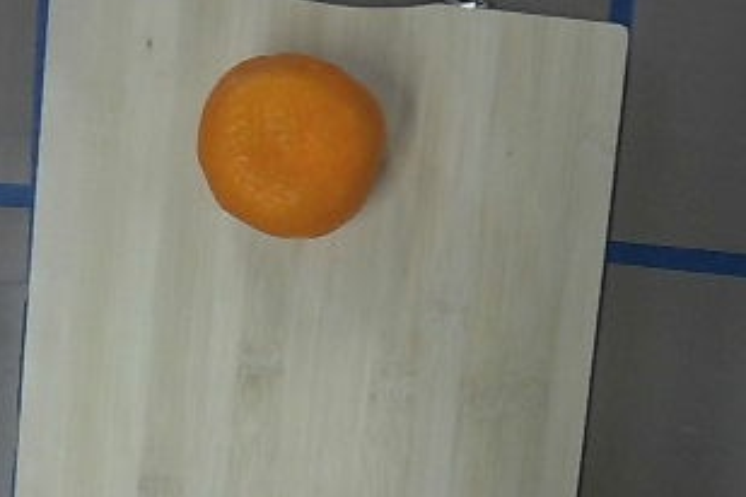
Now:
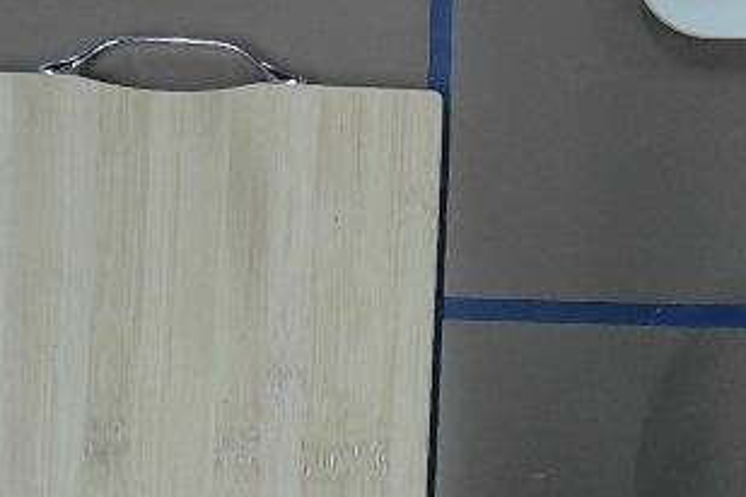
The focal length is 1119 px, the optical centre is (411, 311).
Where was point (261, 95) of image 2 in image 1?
[440, 16]
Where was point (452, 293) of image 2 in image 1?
[620, 237]
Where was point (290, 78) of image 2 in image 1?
[470, 1]
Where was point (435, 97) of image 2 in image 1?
[621, 31]
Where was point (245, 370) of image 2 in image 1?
[405, 302]
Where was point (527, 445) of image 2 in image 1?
[684, 396]
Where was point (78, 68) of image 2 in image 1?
out of view
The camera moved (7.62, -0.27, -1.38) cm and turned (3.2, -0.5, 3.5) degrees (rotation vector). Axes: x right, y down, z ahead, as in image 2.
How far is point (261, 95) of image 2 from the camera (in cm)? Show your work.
In image 1: (440, 16)
Lens distortion: small
With the camera's turn undone = (440, 16) rotated by (-3.2, 0.5, -3.5) degrees = (433, 80)
Disparity in x = 433 - 261 = 172 px
Pixels from centre = 433 - 411 = 22 px
Depth = (focal length × move right - pixels from centre × move ahead) / disparity = (1119 × 7.62 - 22 × (-1.38)) / 172 = (8526.78 - (-30.36)) / 172 = 8557.14 / 172 = 49.8 cm
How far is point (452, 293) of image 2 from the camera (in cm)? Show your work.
In image 1: (620, 237)
Lens distortion: small
With the camera's turn undone = (620, 237) rotated by (-3.2, 0.5, -3.5) degrees = (627, 287)
Disparity in x = 627 - 452 = 175 px
Pixels from centre = 627 - 411 = 216 px
Depth = (focal length × move right - pixels from centre × move ahead) / disparity = (1119 × 7.62 - 216 × (-1.38)) / 175 = (8526.78 - (-298.08)) / 175 = 8824.86 / 175 = 50.4 cm
